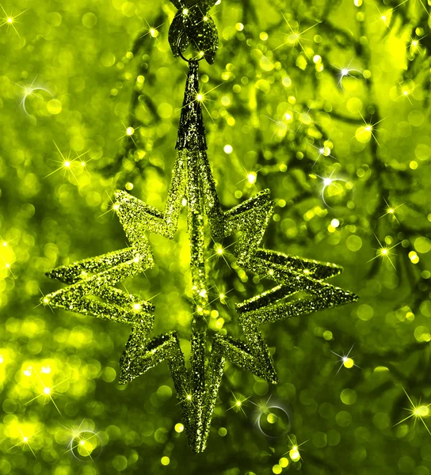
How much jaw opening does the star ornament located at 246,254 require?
3.9 inches

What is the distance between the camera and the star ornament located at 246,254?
7.7 inches

